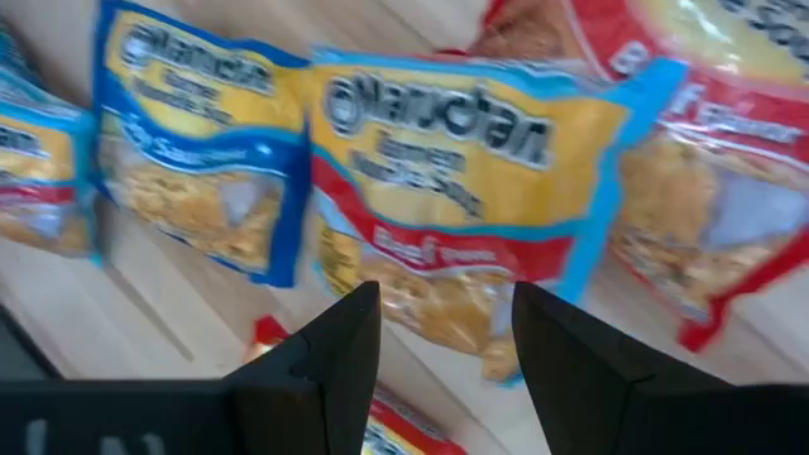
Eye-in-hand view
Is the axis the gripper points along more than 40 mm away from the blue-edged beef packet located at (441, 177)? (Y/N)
N.

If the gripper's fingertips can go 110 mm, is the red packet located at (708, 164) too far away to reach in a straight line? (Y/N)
N.

